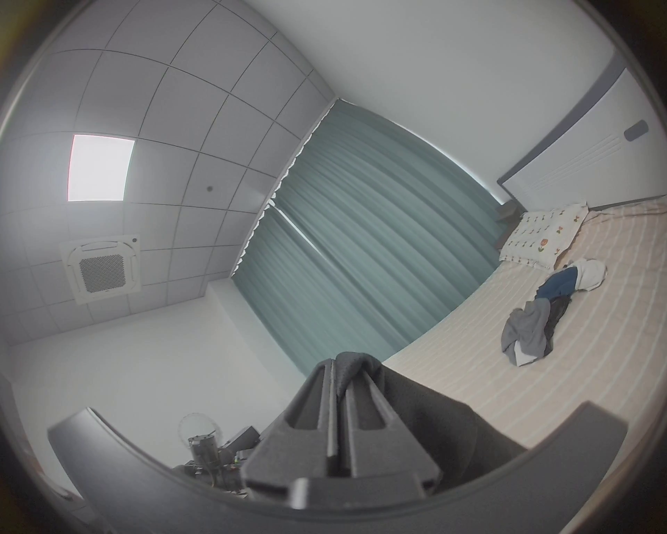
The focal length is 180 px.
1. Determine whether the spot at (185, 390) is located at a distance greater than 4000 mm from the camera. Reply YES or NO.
NO.
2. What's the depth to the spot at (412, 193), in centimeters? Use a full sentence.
Measured from the camera, the spot at (412, 193) is 163.2 cm away.
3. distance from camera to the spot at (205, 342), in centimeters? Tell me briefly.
The depth of the spot at (205, 342) is 231.8 cm.
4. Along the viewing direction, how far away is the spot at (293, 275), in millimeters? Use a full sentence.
In this image, the depth of the spot at (293, 275) is roughly 2430 mm.
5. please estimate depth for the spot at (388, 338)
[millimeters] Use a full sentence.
The distance from the camera to the spot at (388, 338) is 1931 mm.
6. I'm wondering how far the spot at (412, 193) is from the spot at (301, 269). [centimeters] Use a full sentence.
The direct distance between the spot at (301, 269) and the spot at (412, 193) works out to 160.1 cm.
